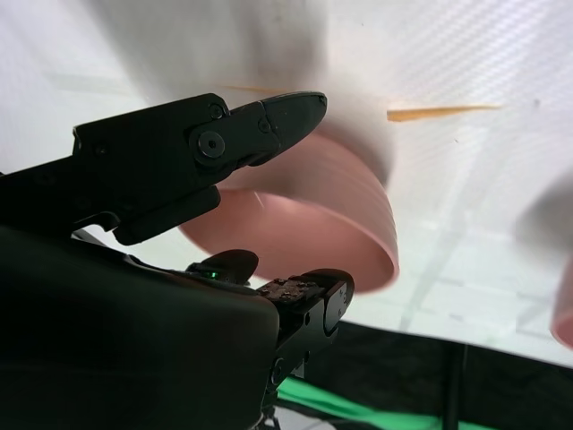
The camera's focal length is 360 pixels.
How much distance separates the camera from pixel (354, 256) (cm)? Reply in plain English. The camera sees pixel (354, 256) at a depth of 21.0 cm.
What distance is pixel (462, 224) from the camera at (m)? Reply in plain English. Pixel (462, 224) sits 0.229 m from the camera.
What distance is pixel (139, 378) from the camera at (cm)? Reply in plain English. Seen from the camera, pixel (139, 378) lies at a depth of 6.2 cm.
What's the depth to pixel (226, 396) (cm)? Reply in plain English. The camera is separated from pixel (226, 396) by 7.7 cm.
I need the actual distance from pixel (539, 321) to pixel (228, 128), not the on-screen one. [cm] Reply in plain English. The 3D distance between pixel (539, 321) and pixel (228, 128) comes to 36.9 cm.
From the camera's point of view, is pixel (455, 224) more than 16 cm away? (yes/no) yes
